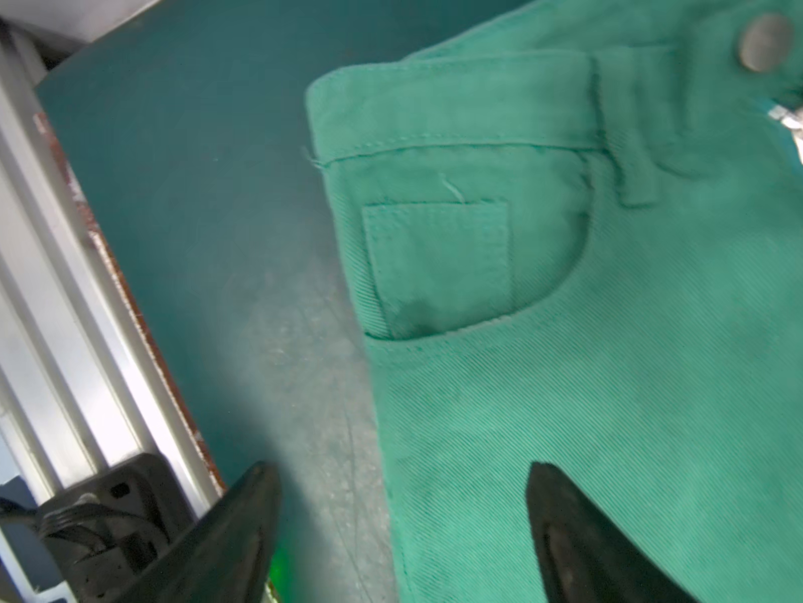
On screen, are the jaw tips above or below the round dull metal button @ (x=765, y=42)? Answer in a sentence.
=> In the image, the jaw tips are below the round dull metal button @ (x=765, y=42).
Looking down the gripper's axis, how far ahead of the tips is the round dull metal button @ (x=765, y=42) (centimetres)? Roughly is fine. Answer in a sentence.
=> Ignoring sideways offset, the round dull metal button @ (x=765, y=42) is ahead of the fingertips along the approach axis by 8 centimetres.
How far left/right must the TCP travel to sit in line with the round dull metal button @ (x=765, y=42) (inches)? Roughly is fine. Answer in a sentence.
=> The off-center distance of the round dull metal button @ (x=765, y=42) from the gripper centerline is 5 inches right.
